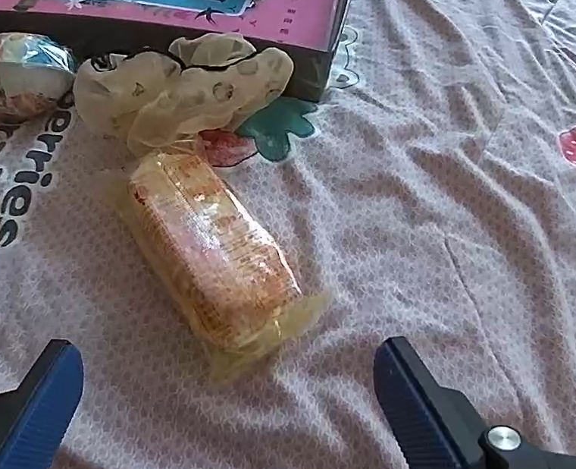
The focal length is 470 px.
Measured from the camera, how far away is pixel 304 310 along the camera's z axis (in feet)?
0.569

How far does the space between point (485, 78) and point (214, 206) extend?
0.211 m

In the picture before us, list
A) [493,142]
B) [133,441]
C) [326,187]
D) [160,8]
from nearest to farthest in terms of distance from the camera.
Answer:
[133,441], [326,187], [493,142], [160,8]

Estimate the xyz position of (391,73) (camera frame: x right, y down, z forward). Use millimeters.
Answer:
(66, -99, 275)

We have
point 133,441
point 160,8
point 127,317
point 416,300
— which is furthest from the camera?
point 160,8

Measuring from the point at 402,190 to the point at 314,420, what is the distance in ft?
0.382

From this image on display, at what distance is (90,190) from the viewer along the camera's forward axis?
201mm

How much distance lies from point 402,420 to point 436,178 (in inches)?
6.21

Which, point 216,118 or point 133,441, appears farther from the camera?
point 216,118

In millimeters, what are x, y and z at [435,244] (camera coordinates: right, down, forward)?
(69, 5, 209)

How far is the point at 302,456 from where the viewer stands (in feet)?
0.508

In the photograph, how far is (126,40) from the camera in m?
0.243

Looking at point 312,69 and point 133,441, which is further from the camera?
point 312,69

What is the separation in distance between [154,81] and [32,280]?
0.327ft

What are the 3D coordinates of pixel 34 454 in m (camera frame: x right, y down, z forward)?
(-0.050, 0.046, 0.077)

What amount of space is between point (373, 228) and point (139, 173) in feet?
0.345

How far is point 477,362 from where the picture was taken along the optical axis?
7.01 inches

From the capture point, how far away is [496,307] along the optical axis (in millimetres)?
194

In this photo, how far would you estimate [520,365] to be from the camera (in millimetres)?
179

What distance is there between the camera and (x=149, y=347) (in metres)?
0.167

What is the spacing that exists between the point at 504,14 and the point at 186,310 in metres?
0.345

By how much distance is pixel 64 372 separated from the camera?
0.101m

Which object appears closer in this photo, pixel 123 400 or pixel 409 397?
pixel 409 397
